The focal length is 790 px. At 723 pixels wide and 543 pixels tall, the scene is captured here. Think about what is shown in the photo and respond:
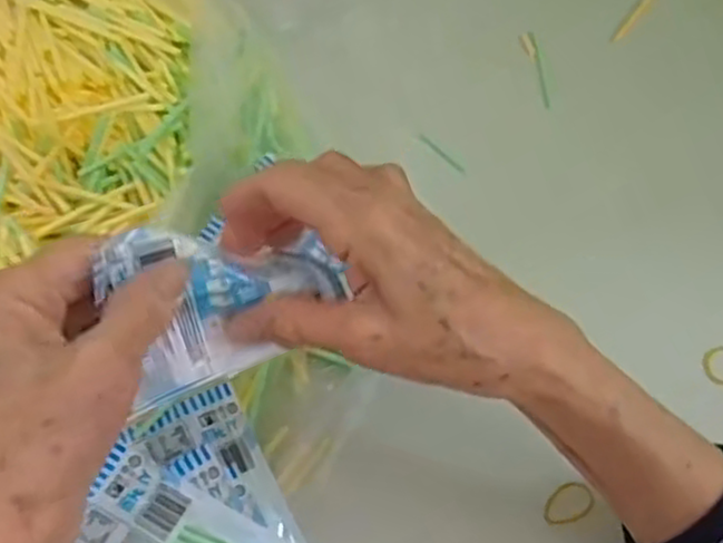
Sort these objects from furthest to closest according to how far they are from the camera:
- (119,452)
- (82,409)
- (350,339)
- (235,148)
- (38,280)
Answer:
(235,148)
(119,452)
(350,339)
(38,280)
(82,409)

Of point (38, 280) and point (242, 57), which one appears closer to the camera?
point (38, 280)

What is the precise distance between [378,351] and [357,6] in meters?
0.296

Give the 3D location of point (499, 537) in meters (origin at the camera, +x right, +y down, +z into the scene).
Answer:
(0.065, 0.125, 0.360)

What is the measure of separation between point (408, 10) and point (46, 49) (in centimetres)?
21.8

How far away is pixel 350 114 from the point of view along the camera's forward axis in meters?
0.481

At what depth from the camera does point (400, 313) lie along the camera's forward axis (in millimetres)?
279

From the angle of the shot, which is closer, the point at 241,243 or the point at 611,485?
the point at 611,485

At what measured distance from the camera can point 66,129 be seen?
433 mm

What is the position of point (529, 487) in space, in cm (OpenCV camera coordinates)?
(8.0, 10.3, 36.5)

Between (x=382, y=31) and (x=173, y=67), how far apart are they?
0.132 m

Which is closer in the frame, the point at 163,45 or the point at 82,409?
the point at 82,409

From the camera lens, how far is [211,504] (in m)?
0.332

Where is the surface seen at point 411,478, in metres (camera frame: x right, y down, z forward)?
(0.025, 0.101, 0.377)

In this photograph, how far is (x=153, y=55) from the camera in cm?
47.6

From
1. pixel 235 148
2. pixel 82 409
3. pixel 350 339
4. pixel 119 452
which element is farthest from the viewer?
pixel 235 148

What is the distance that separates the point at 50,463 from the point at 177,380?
0.279ft

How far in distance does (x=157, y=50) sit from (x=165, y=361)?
0.797 feet

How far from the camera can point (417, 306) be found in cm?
27.7

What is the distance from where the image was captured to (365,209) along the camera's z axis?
281 millimetres

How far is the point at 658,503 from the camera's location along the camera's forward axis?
28.4 cm

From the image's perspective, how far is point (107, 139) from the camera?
1.445 ft

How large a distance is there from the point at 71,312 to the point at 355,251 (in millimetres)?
101
